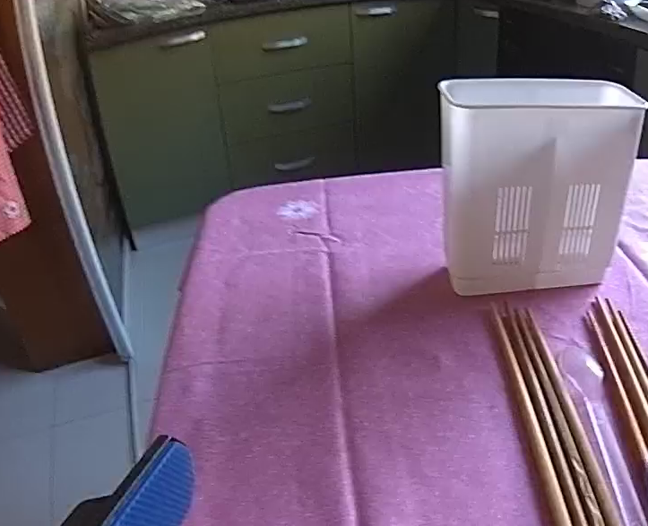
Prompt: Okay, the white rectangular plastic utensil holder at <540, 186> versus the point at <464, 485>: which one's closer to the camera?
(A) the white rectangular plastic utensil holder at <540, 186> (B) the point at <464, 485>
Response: (B)

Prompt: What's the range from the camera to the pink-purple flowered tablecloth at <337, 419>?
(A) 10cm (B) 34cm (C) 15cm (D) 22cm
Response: (B)

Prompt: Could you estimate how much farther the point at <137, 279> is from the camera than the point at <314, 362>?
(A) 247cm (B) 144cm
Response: (B)

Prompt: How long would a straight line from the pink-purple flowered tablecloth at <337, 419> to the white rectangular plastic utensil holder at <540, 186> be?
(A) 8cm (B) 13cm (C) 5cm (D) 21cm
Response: (D)

